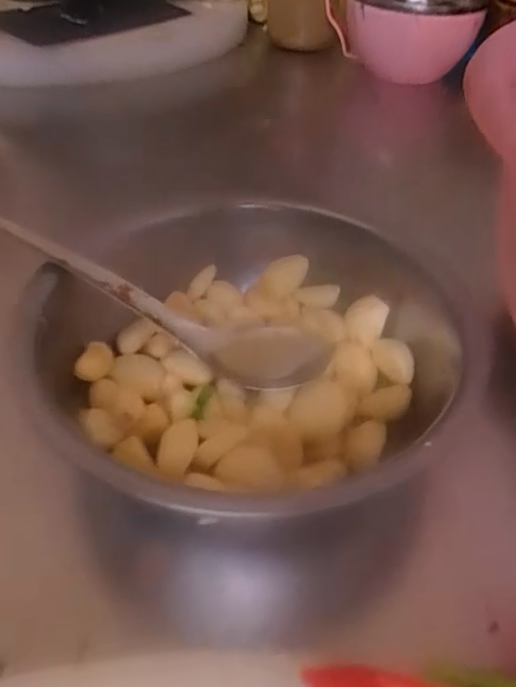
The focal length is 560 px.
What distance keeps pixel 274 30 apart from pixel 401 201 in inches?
12.82

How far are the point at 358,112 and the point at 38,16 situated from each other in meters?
0.37

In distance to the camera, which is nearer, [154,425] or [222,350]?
[154,425]

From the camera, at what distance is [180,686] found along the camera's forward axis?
157mm

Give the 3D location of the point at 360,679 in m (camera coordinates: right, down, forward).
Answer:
(0.028, 0.090, 0.154)

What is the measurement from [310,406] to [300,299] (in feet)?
0.24

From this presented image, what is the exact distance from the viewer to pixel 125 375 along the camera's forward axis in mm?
253

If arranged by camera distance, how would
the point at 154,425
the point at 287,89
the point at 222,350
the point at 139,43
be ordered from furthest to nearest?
the point at 287,89
the point at 139,43
the point at 222,350
the point at 154,425

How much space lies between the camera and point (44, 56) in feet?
1.82

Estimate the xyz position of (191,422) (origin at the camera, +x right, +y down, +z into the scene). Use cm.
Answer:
(-2.7, 3.2, 23.3)

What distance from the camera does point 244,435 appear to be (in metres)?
0.23

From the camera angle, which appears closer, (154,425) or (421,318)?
(154,425)

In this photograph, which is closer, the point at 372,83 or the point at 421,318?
the point at 421,318

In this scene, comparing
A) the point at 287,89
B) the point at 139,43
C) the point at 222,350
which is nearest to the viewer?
the point at 222,350

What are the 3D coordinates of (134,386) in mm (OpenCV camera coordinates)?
(-53, 18, 247)

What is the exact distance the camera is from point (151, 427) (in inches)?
8.87

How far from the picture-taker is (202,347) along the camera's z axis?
0.865ft

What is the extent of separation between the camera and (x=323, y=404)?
0.25 metres

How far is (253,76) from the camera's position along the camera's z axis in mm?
706

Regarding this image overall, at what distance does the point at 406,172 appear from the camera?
2.171 feet

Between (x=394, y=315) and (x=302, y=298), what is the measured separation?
0.170 feet

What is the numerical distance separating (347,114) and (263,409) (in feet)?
1.72

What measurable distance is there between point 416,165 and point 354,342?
439 millimetres
